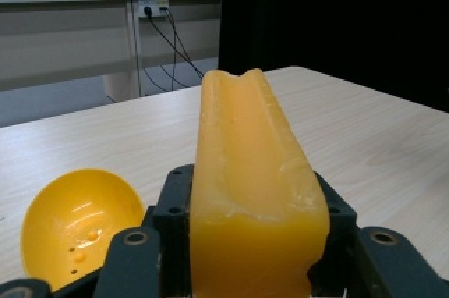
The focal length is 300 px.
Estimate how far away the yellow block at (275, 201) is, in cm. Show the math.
True span ≈ 3.1 cm
Endpoints: (191, 201), (325, 201)
Span in pixels = 325 - 191 = 134 px
Distance from the camera = focal length * true span / span in pixels = 300 * 3.1 / 134 = 6.9 cm
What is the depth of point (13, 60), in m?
1.294
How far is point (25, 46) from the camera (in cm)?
129.7
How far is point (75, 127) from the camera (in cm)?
42.3
